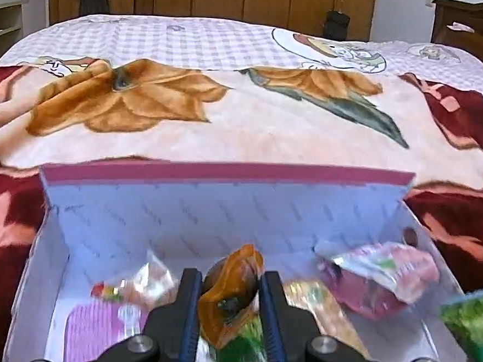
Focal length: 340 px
Which half of the frame is the better place to drop a tool that must not touch the part of the white box @ (109, 224), right or left?

right

Is it untrue that the orange-brown snack packet @ (233, 296) is not right of the pink packet @ (378, 274)?

no

Would a coin placed midway between the pink packet @ (378, 274) and the orange-brown snack packet @ (233, 296) be on the right of the orange-brown snack packet @ (233, 296) in the photo?

yes

